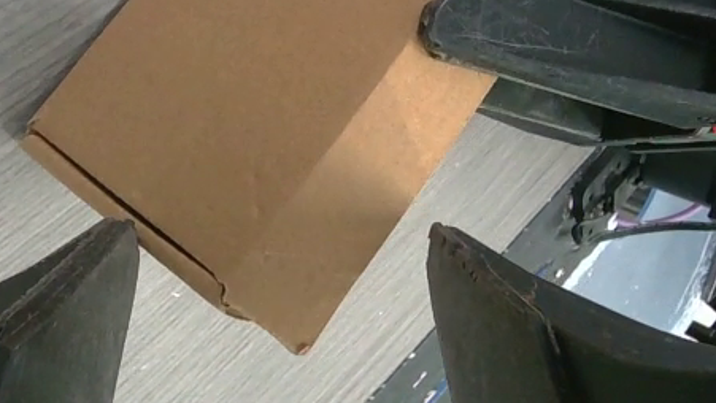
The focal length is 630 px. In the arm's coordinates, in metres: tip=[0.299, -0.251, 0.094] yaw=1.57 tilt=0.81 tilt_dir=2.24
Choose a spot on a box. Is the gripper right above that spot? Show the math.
Box: at (259, 111)
Going straight down, the gripper lands at: (281, 232)
Gap right in the image: about 0.008 m (measured in the arm's xy plane; from this camera angle, the point appears left of the landing spot)
Gap up in the image: about 0.023 m
Image right, in the arm's axes = (cos(yaw), sin(yaw)) = (cos(1.57), sin(1.57)) = (0.001, 1.000)
Image up, in the arm's axes = (-sin(yaw), cos(yaw)) = (-1.000, 0.001)
Move = gap right * image right + gap up * image up = 0.008 * (0.001, 1.000) + 0.023 * (-1.000, 0.001) = (-0.023, 0.008) m
Goal = tip + move = (0.299, -0.251) + (-0.023, 0.008) = (0.276, -0.243) m
Length of the move = sqrt((-0.023)^2 + 0.008^2) = 0.024 m
Lined up (within 0.02 m)? 0.024 >= 0.02, so no
